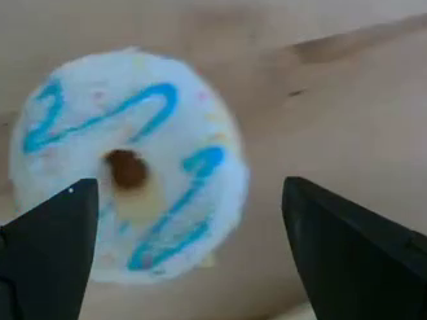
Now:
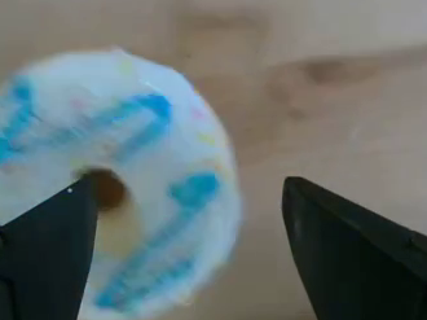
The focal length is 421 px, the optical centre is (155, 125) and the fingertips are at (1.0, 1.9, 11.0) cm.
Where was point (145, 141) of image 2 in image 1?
[159, 124]
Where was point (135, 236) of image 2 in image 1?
[156, 205]
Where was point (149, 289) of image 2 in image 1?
[172, 251]
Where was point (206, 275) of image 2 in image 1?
[222, 235]
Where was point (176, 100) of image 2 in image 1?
[183, 87]
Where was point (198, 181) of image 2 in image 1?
[207, 154]
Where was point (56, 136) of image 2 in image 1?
[84, 125]
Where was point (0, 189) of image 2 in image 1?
[41, 175]
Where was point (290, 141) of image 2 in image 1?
[288, 114]
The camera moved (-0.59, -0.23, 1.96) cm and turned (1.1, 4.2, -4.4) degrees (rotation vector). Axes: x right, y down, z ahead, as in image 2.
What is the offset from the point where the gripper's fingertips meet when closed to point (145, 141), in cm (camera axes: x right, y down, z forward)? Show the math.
Match in image 1: (159, 124)
Lens distortion: small
Without the rotation = (159, 124) rotated by (-1.1, -4.2, 4.4) degrees = (128, 131)
Disparity in x = 128 - 145 = -17 px
Pixels from centre = 128 - 155 = -27 px
Depth = (focal length × move right - pixels from centre × move ahead) / disparity = (421 × (-0.59) - (-27) × 1.96) / (-17) = (-248.39 - (-52.92)) / (-17) = -195.47 / (-17) = 11.5 cm
Right of the camera = (x - centre x) × depth / focal length = (145 - 155) × 11.5 / 421 = -0.3 cm
Down from the camera = (y - centre y) × depth / focal length = (141 - 125) × 11.5 / 421 = 0.4 cm
From the fingertips = (right, down, depth) - fingertips = (-0.3, 0.4, 11.5) - (1.0, 1.9, 11.0) = (-1.3, -1.5, 0.5) cm
Between the fingers? maybe
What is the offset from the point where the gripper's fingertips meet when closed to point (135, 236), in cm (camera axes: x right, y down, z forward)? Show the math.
Match in image 1: (156, 205)
Lens distortion: small
Without the rotation = (156, 205) rotated by (-1.1, -4.2, 4.4) degrees = (119, 212)
Disparity in y = 212 - 236 = -24 px
Pixels from centre = 212 - 125 = 87 px
Depth = (focal length × move down - pixels from centre × move ahead) / disparity = (421 × (-0.23) - 87 × 1.96) / (-24) = (-96.83 - 170.52) / (-24) = -267.35 / (-24) = 11.1 cm
Right of the camera = (x - centre x) × depth / focal length = (135 - 155) × 11.1 / 421 = -0.5 cm
Down from the camera = (y - centre y) × depth / focal length = (236 - 125) × 11.1 / 421 = 2.9 cm
From the fingertips = (right, down, depth) - fingertips = (-0.5, 2.9, 11.1) - (1.0, 1.9, 11.0) = (-1.5, 1.0, 0.1) cm
Between the fingers? maybe
